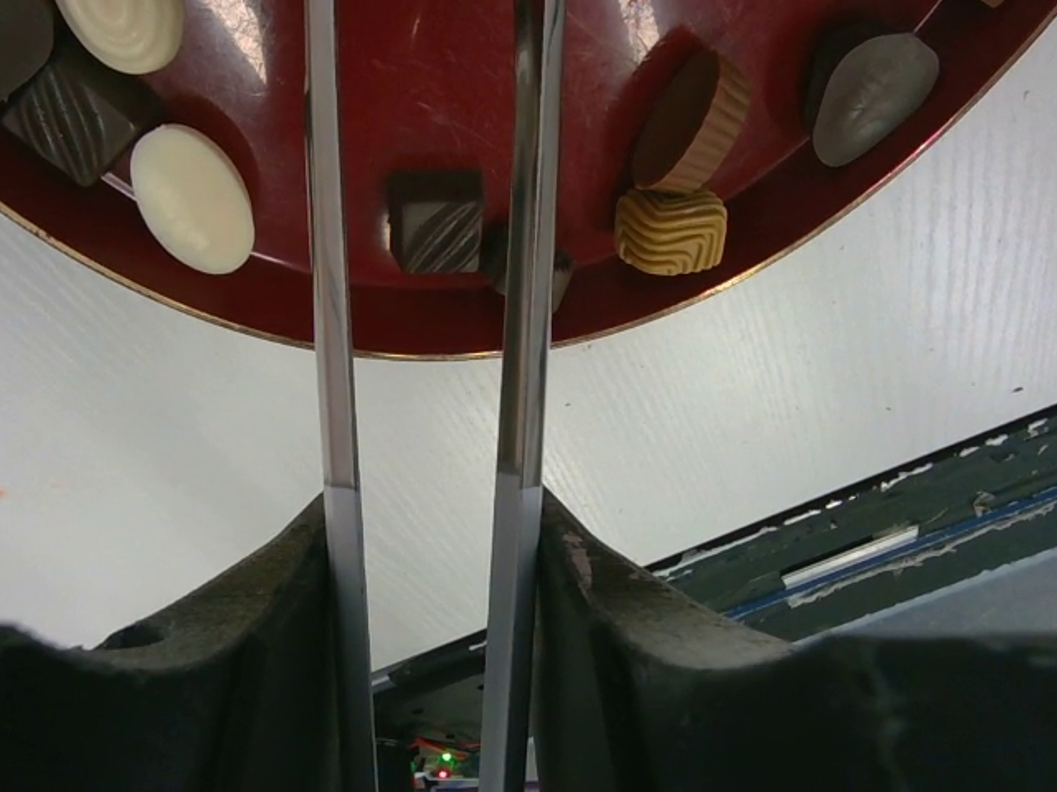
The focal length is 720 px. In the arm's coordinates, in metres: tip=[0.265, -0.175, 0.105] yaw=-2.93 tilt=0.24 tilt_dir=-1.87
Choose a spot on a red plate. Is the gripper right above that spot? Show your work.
Red plate: pixel (426, 48)
Going straight down, the gripper lands at: (402, 275)
Gap right in the picture ≈ 0.009 m
Gap up in the picture ≈ 0.065 m
Picture right, in the arm's axes = (cos(yaw), sin(yaw)) = (cos(-2.93), sin(-2.93)) = (-0.978, -0.210)
Picture up, in the arm's axes = (-sin(yaw), cos(yaw)) = (0.210, -0.978)
Move = gap right × picture right + gap up × picture up = 0.009 × (-0.978, -0.210) + 0.065 × (0.210, -0.978) = (0.005, -0.065) m
New position = tip + move = (0.265, -0.175) + (0.005, -0.065) = (0.270, -0.240) m
Distance to move = √(0.005² + (-0.065)²) = 0.065 m
Lined up (within 0.02 m)? 0.065 ≥ 0.02, so no
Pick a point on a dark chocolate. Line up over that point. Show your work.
Dark chocolate: pixel (431, 197)
Going straight down, the gripper lands at: (402, 275)
Gap right in the picture ≈ 0.008 m
Gap up in the picture ≈ 0.030 m
Picture right, in the arm's axes = (cos(yaw), sin(yaw)) = (cos(-2.93), sin(-2.93)) = (-0.978, -0.210)
Picture up, in the arm's axes = (-sin(yaw), cos(yaw)) = (0.210, -0.978)
Move = gap right × picture right + gap up × picture up = 0.008 × (-0.978, -0.210) + 0.030 × (0.210, -0.978) = (-0.002, -0.031) m
New position = tip + move = (0.265, -0.175) + (-0.002, -0.031) = (0.263, -0.206) m
Distance to move = √((-0.002)² + (-0.031)²) = 0.031 m
Lined up before moving (within 0.02 m)? 0.031 ≥ 0.02, so no
